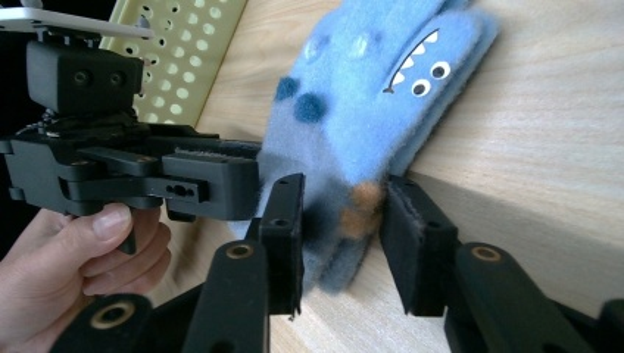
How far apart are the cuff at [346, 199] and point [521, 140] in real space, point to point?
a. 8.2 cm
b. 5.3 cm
b
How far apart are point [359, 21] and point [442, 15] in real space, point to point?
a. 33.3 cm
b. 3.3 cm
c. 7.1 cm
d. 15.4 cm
b
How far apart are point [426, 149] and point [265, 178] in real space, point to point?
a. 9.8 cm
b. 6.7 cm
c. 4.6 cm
b
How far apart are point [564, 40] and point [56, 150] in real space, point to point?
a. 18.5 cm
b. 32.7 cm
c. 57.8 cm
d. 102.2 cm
a
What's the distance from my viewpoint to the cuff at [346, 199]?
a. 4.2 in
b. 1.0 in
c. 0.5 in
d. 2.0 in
a
